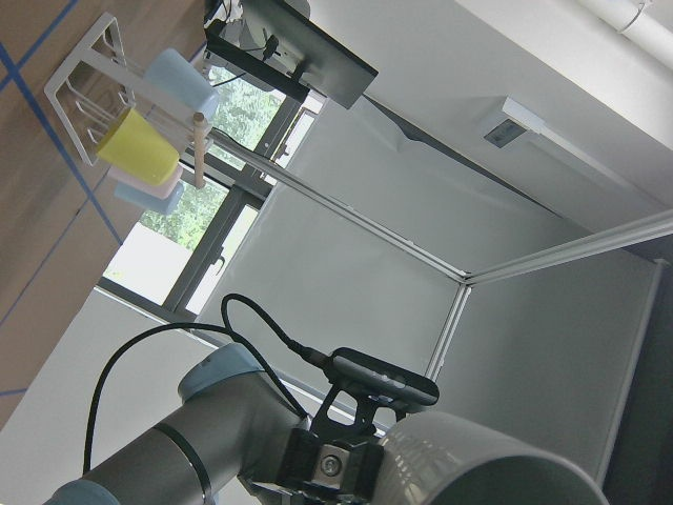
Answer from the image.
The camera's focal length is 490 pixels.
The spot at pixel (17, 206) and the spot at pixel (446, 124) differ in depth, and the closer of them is the spot at pixel (17, 206).
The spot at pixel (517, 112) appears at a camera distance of 2.5 metres.
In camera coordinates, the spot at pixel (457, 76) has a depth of 2.5 metres.
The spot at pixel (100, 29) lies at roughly 0.6 metres from the camera.
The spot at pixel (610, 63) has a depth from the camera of 2.3 metres.
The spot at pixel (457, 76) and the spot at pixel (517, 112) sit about 0.4 metres from each other.
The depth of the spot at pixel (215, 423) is 0.4 metres.
